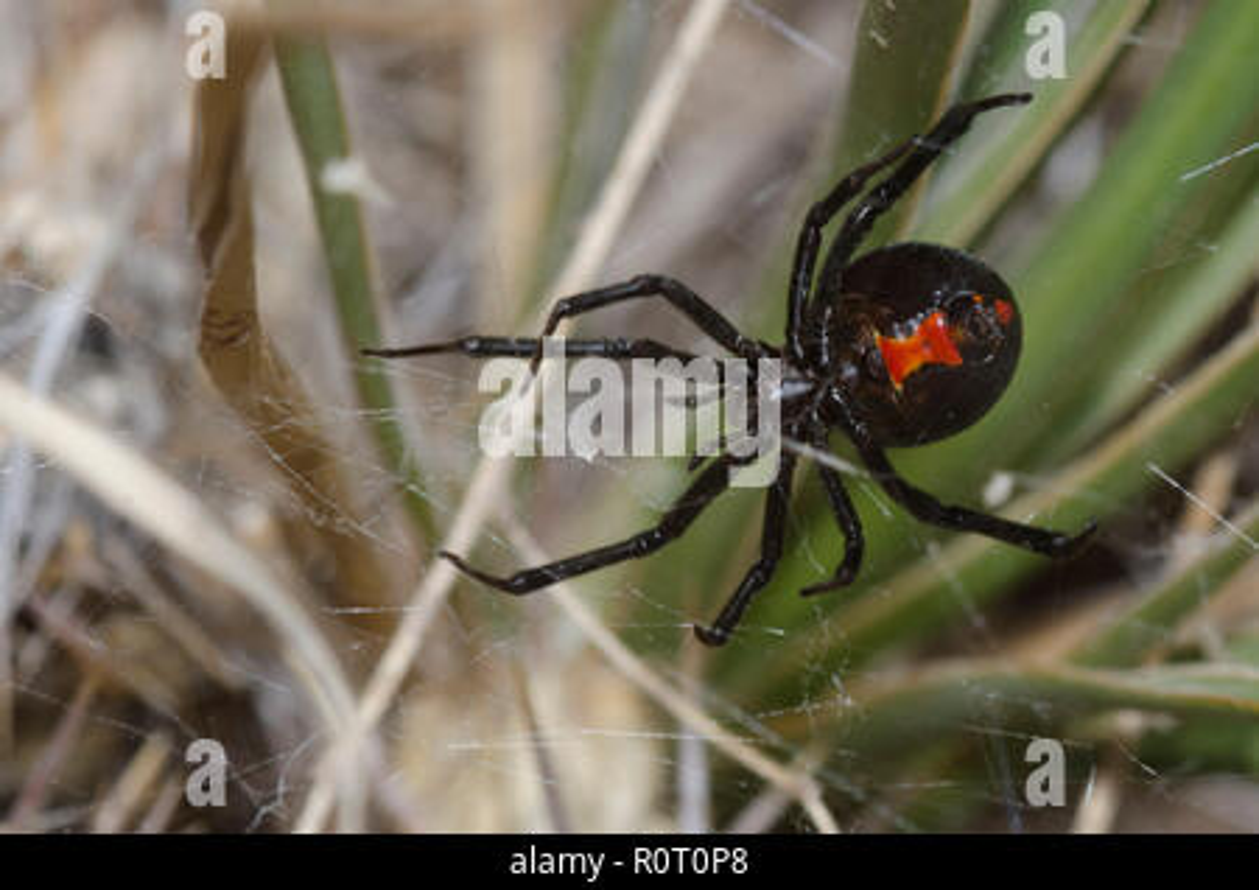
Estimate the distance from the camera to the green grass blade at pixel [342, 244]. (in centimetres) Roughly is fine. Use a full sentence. By my estimate, the green grass blade at pixel [342, 244] is 10 cm from the camera.
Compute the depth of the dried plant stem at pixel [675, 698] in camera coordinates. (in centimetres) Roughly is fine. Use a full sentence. The dried plant stem at pixel [675, 698] is at a depth of 10 cm.
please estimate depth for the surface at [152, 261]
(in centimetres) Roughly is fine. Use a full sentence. From the lens, the surface at [152, 261] is about 12 cm away.
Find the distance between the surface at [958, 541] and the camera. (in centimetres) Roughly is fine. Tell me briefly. The depth of the surface at [958, 541] is 10 cm.
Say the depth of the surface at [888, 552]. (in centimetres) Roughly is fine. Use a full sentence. Along the camera's viewing axis, the surface at [888, 552] is 10 cm out.
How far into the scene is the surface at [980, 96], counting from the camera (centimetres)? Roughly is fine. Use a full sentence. From the viewpoint of this photo, the surface at [980, 96] is 10 cm away.
